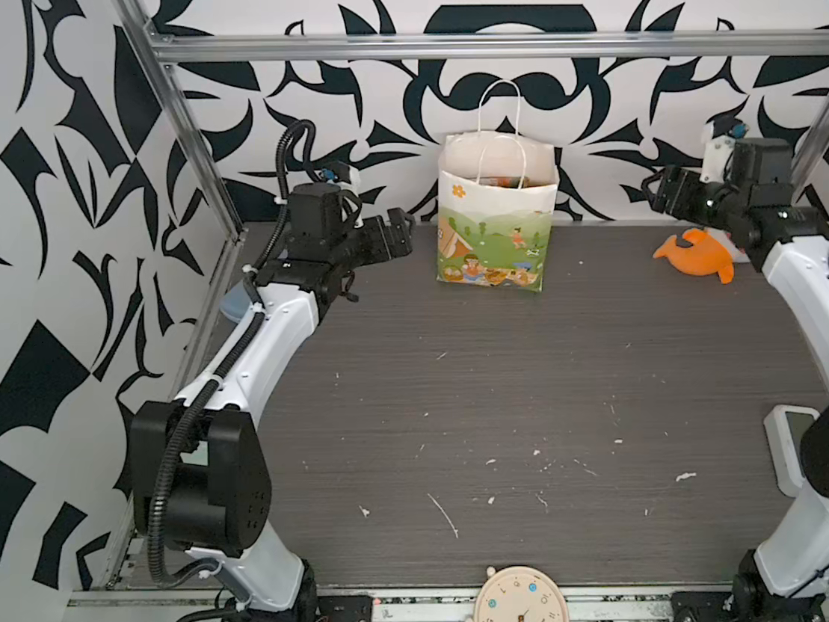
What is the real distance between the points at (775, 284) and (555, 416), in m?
0.444
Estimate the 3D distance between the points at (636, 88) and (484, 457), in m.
0.708
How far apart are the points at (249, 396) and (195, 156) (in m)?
0.786
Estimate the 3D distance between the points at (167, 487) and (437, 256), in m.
0.717
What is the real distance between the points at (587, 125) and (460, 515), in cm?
74.1
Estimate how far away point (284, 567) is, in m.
0.628
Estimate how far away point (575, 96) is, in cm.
105.4
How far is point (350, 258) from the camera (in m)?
0.738
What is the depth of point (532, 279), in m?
1.081
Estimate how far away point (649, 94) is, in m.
1.047
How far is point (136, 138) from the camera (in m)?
0.968
